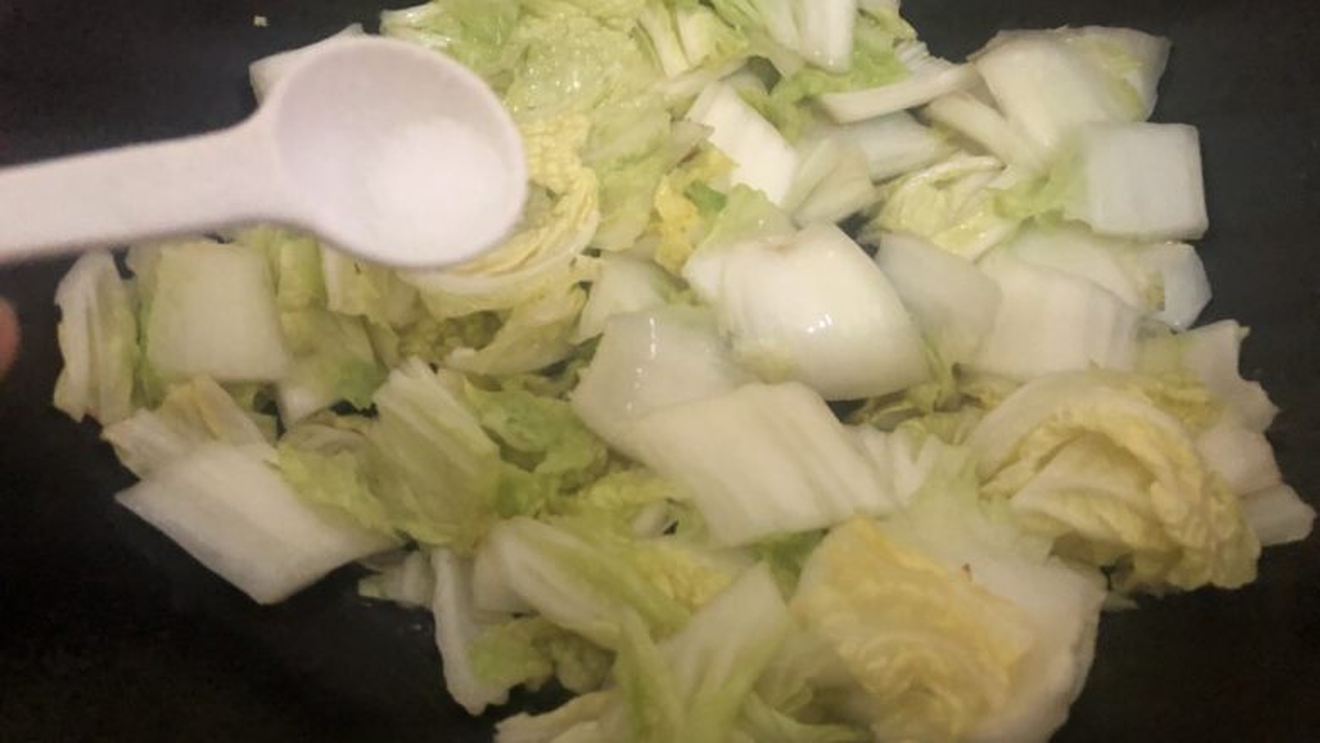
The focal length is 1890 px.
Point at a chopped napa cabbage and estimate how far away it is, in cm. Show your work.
Location: (1114, 481)
Endpoints: (999, 407), (1253, 572)
Apparent size = √((1253 − 999)² + (572 − 407)²) = 303 px
Real size ≈ 5.3 cm
Distance = focal length × real size / apparent size = 1890 × 5.3 / 303 = 33.1 cm
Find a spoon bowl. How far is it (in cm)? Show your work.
Location: (396, 153)
Endpoints: (278, 85), (515, 217)
Apparent size = √((515 − 278)² + (217 − 85)²) = 271 px
Real size ≈ 4.4 cm
Distance = focal length × real size / apparent size = 1890 × 4.4 / 271 = 30.7 cm
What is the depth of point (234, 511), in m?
0.34
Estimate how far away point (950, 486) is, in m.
0.34
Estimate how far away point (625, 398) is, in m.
0.34
